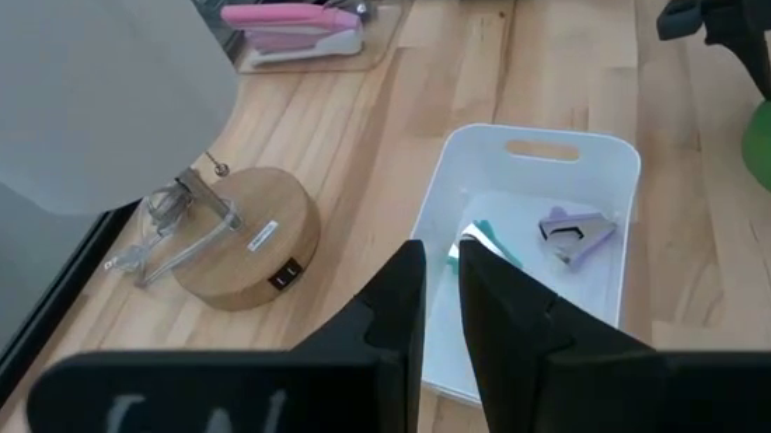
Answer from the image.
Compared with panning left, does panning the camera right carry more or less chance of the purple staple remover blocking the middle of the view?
More
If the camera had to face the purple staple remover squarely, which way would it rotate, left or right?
Right
